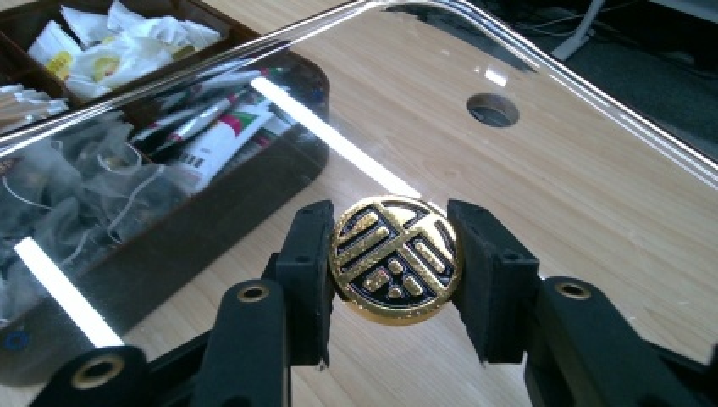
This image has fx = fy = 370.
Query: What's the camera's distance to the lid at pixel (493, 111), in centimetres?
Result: 34.6
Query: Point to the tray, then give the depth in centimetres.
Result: (210, 211), 20.6 centimeters
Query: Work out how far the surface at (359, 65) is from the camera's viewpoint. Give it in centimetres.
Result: 37.7
